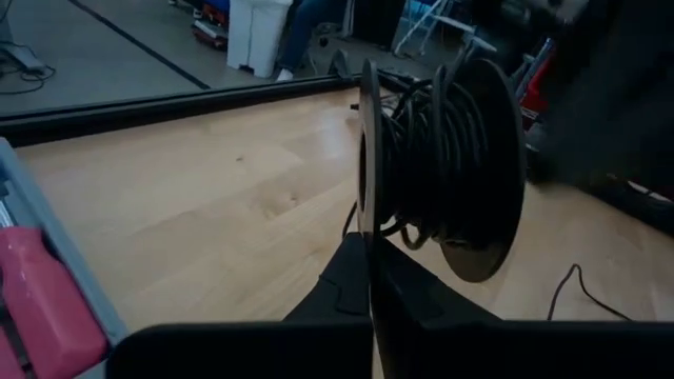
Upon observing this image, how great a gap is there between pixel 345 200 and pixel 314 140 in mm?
111

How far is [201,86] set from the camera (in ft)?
7.405

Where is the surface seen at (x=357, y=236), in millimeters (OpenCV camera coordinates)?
(6, 14, 105)

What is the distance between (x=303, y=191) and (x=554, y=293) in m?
0.244

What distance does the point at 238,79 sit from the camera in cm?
254.2

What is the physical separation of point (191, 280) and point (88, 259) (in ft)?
0.196

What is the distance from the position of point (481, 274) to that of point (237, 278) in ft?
0.532

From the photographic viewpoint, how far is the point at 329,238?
275 mm

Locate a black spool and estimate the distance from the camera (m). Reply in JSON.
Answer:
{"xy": [445, 161], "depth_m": 0.103}

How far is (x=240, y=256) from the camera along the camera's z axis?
9.25 inches

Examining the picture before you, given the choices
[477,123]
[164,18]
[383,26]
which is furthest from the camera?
[383,26]

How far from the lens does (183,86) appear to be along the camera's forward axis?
2.182 m

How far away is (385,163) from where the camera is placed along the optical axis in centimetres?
10.7

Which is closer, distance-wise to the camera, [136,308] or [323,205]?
[136,308]

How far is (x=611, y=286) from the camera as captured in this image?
0.336 m

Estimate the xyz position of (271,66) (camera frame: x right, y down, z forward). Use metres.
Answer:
(-0.537, -0.992, 2.687)

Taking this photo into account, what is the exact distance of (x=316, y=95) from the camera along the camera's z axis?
1.723ft

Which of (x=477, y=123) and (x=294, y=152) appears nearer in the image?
(x=477, y=123)
